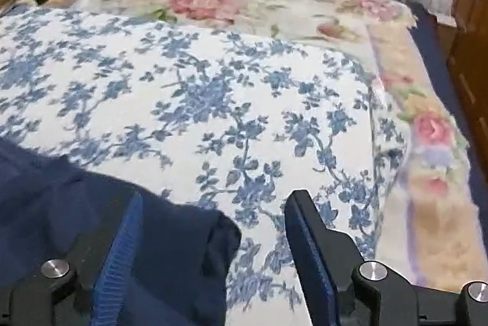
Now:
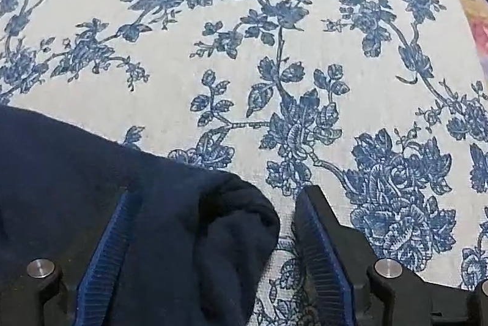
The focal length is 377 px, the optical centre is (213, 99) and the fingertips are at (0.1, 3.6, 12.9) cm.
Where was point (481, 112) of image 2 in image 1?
[363, 187]
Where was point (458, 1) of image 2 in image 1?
[380, 112]
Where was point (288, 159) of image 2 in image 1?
[246, 208]
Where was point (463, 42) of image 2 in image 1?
[365, 146]
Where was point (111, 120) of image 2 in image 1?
[153, 185]
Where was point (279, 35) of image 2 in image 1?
[246, 142]
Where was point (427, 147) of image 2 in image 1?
[324, 205]
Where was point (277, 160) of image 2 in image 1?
[240, 209]
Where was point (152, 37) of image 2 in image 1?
[173, 139]
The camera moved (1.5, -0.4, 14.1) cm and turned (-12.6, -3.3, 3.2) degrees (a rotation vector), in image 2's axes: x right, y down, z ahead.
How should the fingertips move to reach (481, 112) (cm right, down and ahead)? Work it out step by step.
Match in image 1: (363, 187)
Lens distortion: too large to triangulate
Depth by eye ≈ 14.5 cm
Right of the camera ≈ 12.7 cm
Down from the camera ≈ 0.6 cm
Offset = (right, down, depth) − fingertips = (12.7, 0.6, 14.5) − (0.1, 3.6, 12.9) = (12.6, -3.0, 1.6) cm
Between the fingers? no
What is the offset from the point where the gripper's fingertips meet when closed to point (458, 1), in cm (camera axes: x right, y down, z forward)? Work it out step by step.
Match in image 1: (380, 112)
Lens distortion: too large to triangulate
Depth by eye ≈ 20.2 cm
Right of the camera ≈ 16.1 cm
Down from the camera ≈ -6.4 cm
Offset = (right, down, depth) − fingertips = (16.1, -6.4, 20.2) − (0.1, 3.6, 12.9) = (16.0, -10.0, 7.3) cm
Between the fingers? no
